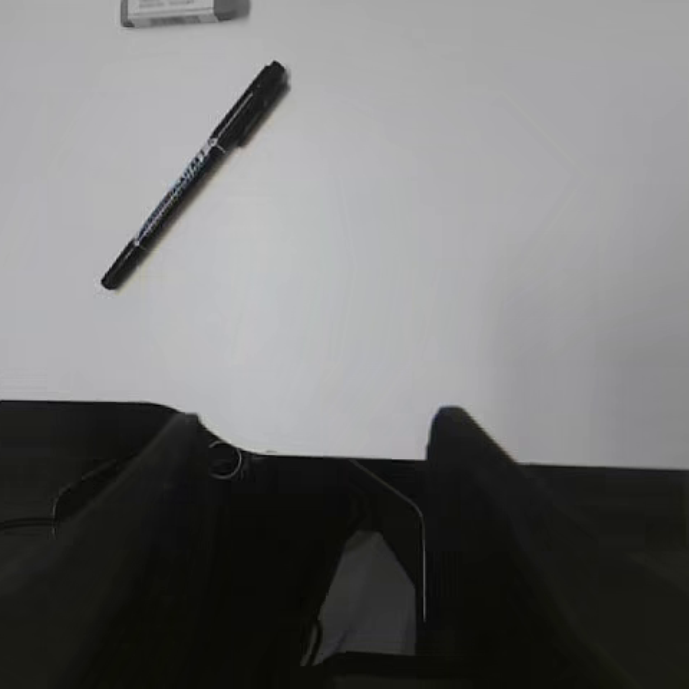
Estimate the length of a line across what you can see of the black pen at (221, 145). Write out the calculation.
Actual size ≈ 13.7 cm
Opposite edges: (107, 289), (283, 68)
Size in pixels = √((283 − 107)² + (289 − 68)²) = 283 px
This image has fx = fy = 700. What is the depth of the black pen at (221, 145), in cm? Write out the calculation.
Depth = focal length × actual size ÷ size in pixels = 700 × 13.7 ÷ 283 = 33.9 cm
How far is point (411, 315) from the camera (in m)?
0.326
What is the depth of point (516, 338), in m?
0.317
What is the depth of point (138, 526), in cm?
8.3
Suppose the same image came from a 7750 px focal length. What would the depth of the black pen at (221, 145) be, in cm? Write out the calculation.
Depth = focal length × actual size ÷ size in pixels = 7750 × 13.7 ÷ 283 = 375.2 cm
